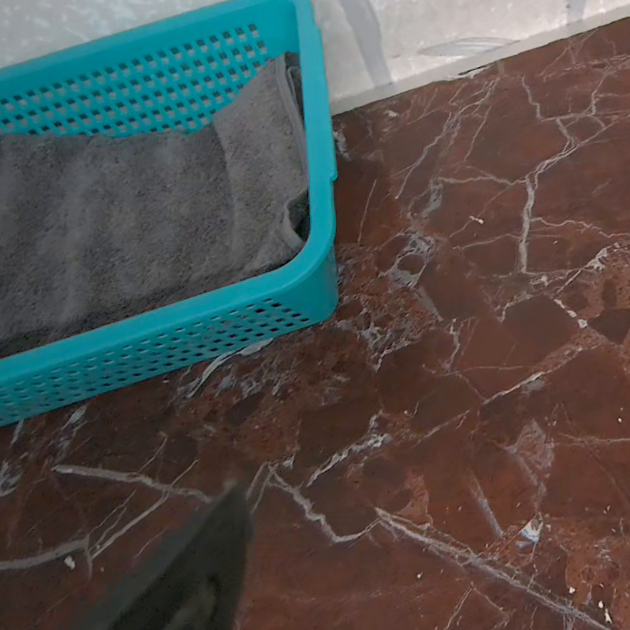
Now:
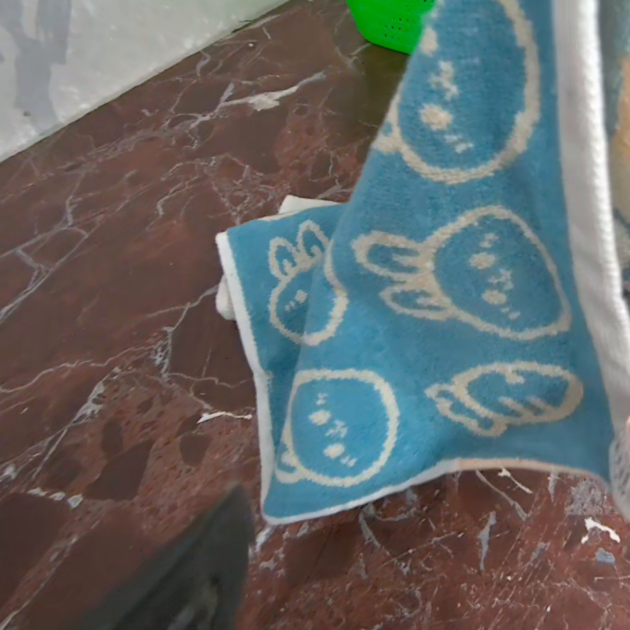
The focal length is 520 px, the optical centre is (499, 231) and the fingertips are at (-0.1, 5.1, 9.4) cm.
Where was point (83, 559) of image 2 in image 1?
[584, 365]
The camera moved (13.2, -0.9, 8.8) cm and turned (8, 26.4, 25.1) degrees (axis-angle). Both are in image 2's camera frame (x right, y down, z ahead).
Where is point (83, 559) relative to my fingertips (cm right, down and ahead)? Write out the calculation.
Match in image 1: (584, 365)
Lens distortion: small
Corrected for the turn = (584, 365) rotated by (-8, -26.4, -25.1) degrees = (415, 447)
Parallax in x = 415 - 83 = 332 px
Pixels from centre = 415 - 499 = -84 px
Depth = (focal length * move right - pixels from centre * move ahead) / parallax = (520 * 13.2 - (-84) * 8.8) / 332 = (6864 - (-739.2)) / 332 = 7603.2 / 332 = 22.9 cm
Right of the camera: about -18.4 cm
Down from the camera: about 13.5 cm
Offset = (right, down, depth) - fingertips = (-18.4, 13.5, 22.9) - (-0.1, 5.1, 9.4) = (-18.3, 8.4, 13.5) cm
If I closed now, would that point be between the fingertips? no
